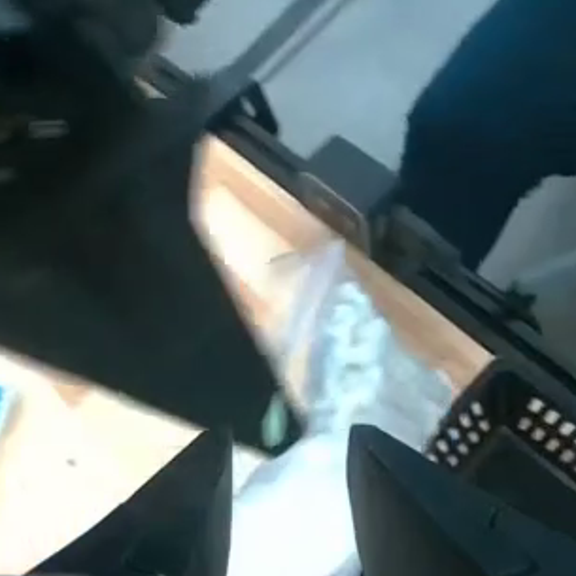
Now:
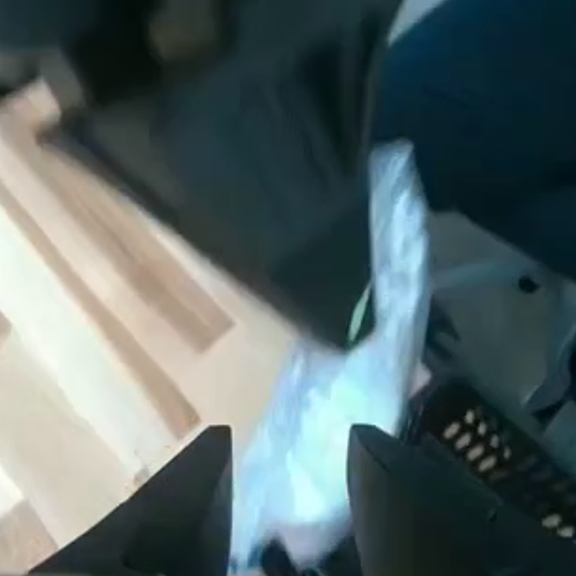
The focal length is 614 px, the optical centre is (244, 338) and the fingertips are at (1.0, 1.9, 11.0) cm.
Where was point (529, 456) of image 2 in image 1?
out of view
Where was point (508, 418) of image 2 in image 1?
[571, 406]
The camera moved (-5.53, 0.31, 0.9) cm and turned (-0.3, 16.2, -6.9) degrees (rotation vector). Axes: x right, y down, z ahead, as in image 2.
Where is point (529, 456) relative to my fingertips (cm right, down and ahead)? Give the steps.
Same point in image 1: out of view, so can't triangulate
Estimated depth ~ 24.2 cm
Right of the camera ~ 11.4 cm
Down from the camera ~ 4.7 cm
Offset = (right, down, depth) - fingertips = (11.4, 4.7, 24.2) - (1.0, 1.9, 11.0) = (10.4, 2.8, 13.2) cm
If I closed now, would that point be between the fingertips? no
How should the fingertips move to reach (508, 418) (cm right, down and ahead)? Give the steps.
Same point in image 1: (571, 406)
Lens distortion: small
Corrected for the turn = (571, 406) rotated by (0.3, -16.2, 6.9) degrees = (364, 422)
Disparity in x = 364 - 508 = -144 px
Pixels from centre = 364 - 244 = 120 px
Depth = (focal length * move right - pixels from centre * move ahead) / disparity = (614 * (-5.53) - 120 * 0.9) / (-144) = (-3395.42 - 108) / (-144) = -3503.42 / (-144) = 24.3 cm
Right of the camera = (x - centre x) * depth / focal length = (508 - 244) * 24.3 / 614 = 10.4 cm
Down from the camera = (y - centre y) * depth / focal length = (418 - 338) * 24.3 / 614 = 3.2 cm
Offset = (right, down, depth) - fingertips = (10.4, 3.2, 24.3) - (1.0, 1.9, 11.0) = (9.4, 1.3, 13.3) cm
If I closed now, would that point be between the fingertips? no
